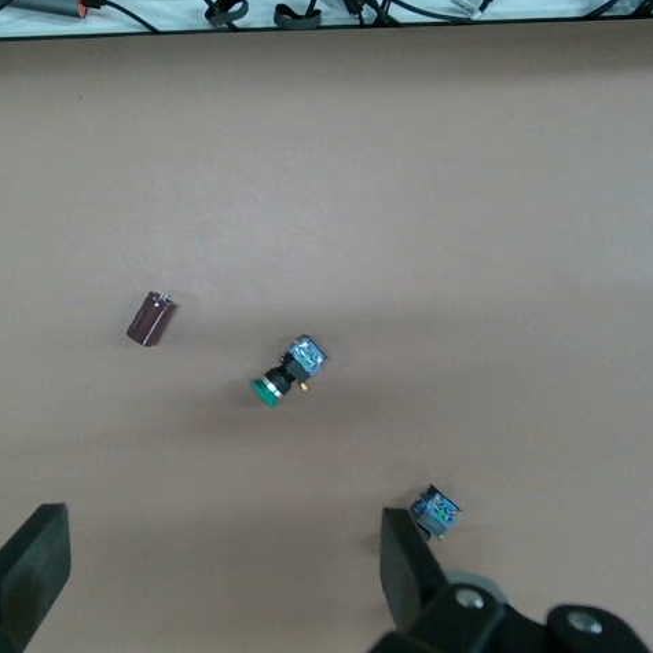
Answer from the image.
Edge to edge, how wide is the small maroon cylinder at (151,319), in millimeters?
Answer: 35
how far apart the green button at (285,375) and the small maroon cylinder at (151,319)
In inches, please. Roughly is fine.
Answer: 6
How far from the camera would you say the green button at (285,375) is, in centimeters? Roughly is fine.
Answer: 55
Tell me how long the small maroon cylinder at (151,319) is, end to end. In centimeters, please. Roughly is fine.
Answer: 6
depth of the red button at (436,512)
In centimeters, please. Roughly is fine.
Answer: 56
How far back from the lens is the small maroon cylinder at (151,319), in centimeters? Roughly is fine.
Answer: 54
